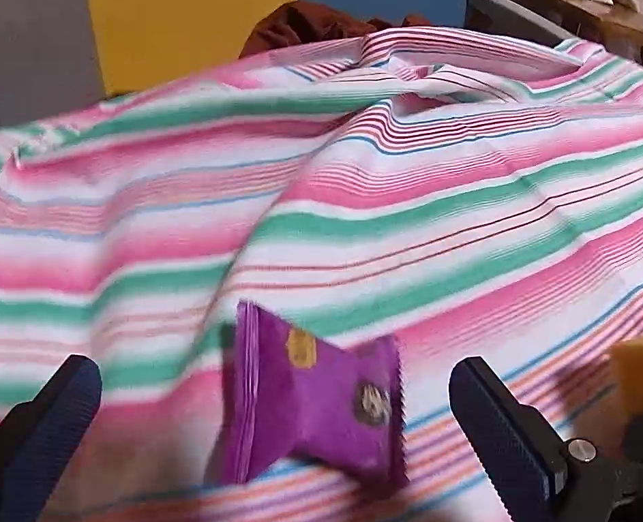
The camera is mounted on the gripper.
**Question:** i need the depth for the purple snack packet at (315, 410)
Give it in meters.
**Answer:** 0.112 m.

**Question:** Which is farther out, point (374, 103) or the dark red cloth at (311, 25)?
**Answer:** The dark red cloth at (311, 25).

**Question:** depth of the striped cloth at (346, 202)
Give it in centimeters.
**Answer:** 20.5 cm.

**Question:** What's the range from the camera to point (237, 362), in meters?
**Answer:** 0.122 m.

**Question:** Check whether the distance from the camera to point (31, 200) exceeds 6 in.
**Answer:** Yes.

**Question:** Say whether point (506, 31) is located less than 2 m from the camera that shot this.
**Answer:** Yes.

